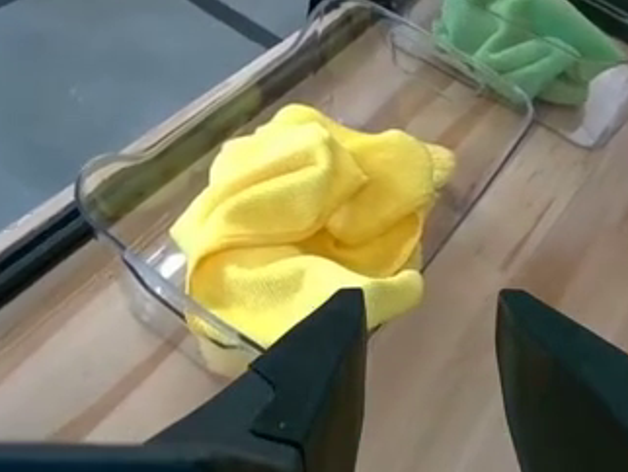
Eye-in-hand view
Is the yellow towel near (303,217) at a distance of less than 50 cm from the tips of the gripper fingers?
Yep
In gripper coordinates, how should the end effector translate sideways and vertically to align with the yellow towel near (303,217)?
Left: 5.4 cm, down: 6.7 cm
